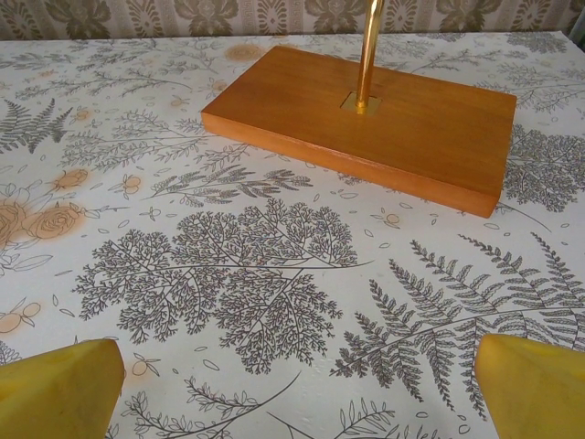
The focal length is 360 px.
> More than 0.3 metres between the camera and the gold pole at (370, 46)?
No.
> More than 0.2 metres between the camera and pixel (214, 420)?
No.
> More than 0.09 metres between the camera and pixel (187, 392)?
Yes.
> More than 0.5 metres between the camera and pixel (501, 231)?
No.
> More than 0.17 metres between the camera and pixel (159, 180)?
Yes.
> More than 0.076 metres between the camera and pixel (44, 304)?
Yes.
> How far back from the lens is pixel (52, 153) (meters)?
0.267 metres.
